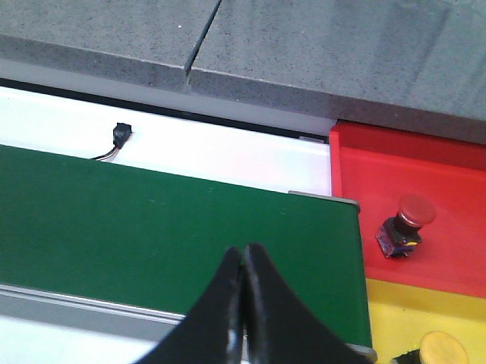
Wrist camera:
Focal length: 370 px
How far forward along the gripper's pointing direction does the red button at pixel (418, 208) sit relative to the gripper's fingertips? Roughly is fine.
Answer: Roughly 0.26 metres.
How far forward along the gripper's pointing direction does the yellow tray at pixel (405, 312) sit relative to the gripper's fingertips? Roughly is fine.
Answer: Roughly 0.22 metres.
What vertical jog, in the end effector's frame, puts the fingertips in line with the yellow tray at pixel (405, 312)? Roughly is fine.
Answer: It's 0.21 metres down.
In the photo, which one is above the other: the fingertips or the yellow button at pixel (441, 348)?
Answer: In the photo, the fingertips are above the yellow button at pixel (441, 348).
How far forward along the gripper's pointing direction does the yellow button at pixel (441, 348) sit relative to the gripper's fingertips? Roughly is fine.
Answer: Roughly 0.13 metres.
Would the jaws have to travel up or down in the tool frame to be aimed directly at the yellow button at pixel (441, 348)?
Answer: You'd move down.
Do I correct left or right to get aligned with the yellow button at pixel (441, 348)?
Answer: The yellow button at pixel (441, 348)? right.
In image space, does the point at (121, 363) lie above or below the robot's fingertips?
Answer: The point at (121, 363) appears below the robot's fingertips in the shot.
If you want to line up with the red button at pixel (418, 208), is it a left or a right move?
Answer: Right!
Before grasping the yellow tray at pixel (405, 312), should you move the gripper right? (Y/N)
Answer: Y
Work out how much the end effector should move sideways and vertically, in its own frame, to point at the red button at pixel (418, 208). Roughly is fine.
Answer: Move 0.18 metres right and 0.10 metres down.
